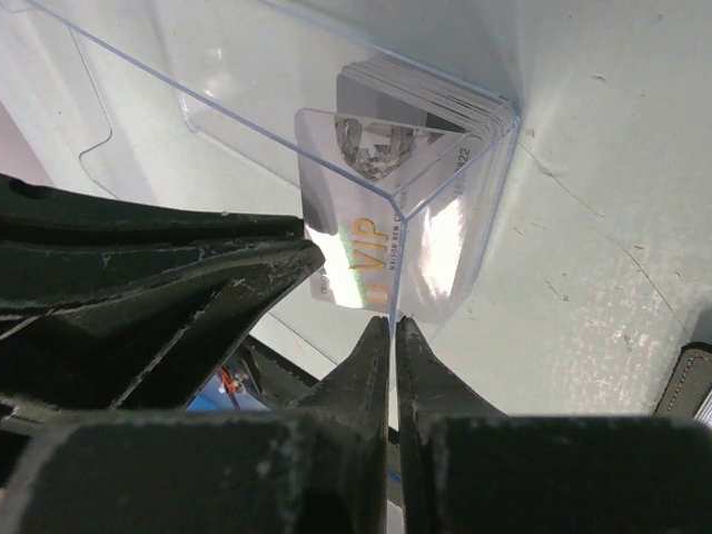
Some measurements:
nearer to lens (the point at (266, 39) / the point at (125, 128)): the point at (266, 39)
